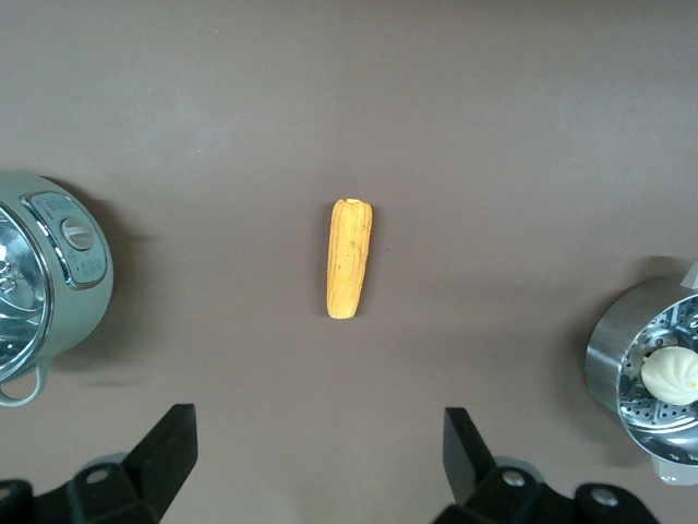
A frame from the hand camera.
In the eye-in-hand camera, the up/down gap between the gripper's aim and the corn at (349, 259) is 0.022 m up.
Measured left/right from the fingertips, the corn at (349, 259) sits 0.011 m to the right.
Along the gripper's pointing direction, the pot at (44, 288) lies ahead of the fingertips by 0.294 m.
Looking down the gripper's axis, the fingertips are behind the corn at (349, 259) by 0.373 m.
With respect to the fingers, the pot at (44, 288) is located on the left.
